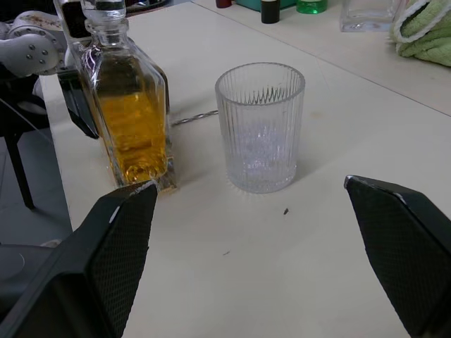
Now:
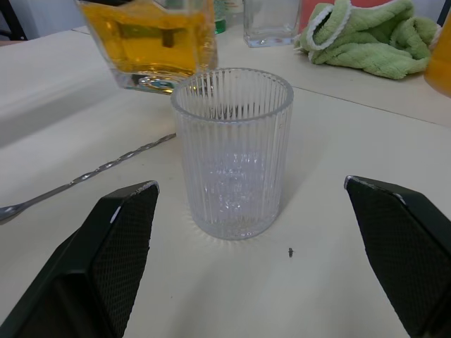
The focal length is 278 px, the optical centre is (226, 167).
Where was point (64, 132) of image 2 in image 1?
hidden
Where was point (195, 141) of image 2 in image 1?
[229, 117]
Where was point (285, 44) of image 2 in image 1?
[382, 30]
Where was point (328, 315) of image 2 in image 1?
[294, 256]
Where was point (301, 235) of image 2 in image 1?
[305, 203]
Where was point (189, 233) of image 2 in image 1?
[226, 181]
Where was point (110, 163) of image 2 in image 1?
[188, 121]
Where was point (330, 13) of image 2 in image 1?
[427, 3]
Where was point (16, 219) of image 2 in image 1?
hidden
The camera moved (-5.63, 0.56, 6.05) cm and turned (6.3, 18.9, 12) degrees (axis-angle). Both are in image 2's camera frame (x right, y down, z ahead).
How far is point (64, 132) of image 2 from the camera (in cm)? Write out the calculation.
In image 1: hidden, so can't triangulate
Estimated depth ≈ 29.6 cm
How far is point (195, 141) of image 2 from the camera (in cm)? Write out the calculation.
In image 1: (229, 117)
Lens distortion: small
With the camera's turn undone = (229, 117) rotated by (-6.3, -18.9, -12) degrees = (127, 157)
Parallax in x = 127 - 195 = -68 px
Pixels from centre = 127 - 226 = -99 px
Depth = (focal length × move right - pixels from centre × move ahead) / parallax = (278 × (-5.63) - (-99) × 6.05) / (-68) = (-1565.14 - (-598.95)) / (-68) = -966.19 / (-68) = 14.2 cm
